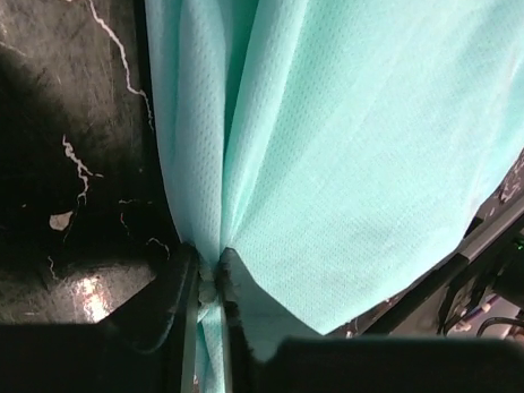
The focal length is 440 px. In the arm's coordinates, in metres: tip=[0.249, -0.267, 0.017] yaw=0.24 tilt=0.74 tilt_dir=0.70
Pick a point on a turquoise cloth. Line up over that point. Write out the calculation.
Turquoise cloth: at (355, 78)
Where the gripper would land: (195, 247)
Offset right in the image ≈ 0.042 m
Offset up in the image ≈ 0.059 m
Image right, in the arm's axes = (cos(yaw), sin(yaw)) = (cos(0.24), sin(0.24)) = (0.971, 0.238)
Image up, in the arm's axes = (-sin(yaw), cos(yaw)) = (-0.238, 0.971)
Move = offset right · image right + offset up · image up = 0.042 · (0.971, 0.238) + 0.059 · (-0.238, 0.971) = (0.027, 0.067) m
Goal = tip + move = (0.249, -0.267) + (0.027, 0.067) = (0.276, -0.200) m
Distance to move = √(0.027² + 0.067²) = 0.072 m
Lined up already (within 0.02 m)? 0.072 ≥ 0.02, so no
